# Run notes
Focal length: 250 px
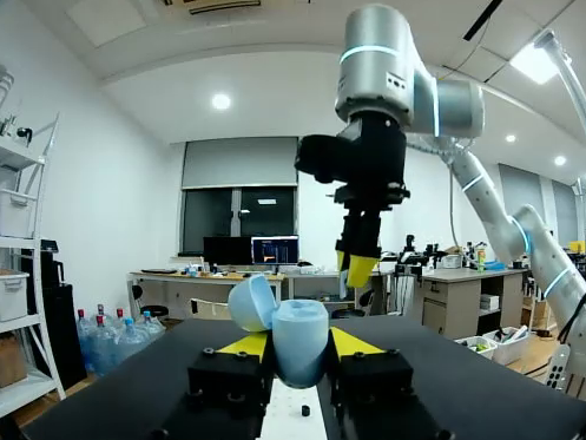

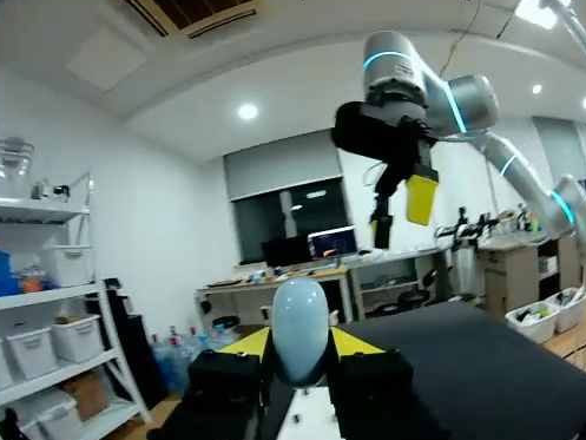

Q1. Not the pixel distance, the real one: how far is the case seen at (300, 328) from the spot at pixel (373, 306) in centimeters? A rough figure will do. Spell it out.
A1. two hundred eighty-two centimetres

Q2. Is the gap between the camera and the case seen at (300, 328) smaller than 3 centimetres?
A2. no

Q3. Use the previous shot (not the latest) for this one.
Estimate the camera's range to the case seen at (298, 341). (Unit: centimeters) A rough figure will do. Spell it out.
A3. ten centimetres

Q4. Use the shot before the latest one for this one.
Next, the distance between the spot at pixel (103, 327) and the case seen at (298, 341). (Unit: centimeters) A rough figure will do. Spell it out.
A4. one hundred ninety-one centimetres

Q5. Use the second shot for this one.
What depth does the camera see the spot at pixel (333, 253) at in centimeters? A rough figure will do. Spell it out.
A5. two hundred eighty-two centimetres

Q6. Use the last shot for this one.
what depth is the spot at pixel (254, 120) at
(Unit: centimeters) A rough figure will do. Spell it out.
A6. two hundred sixty centimetres

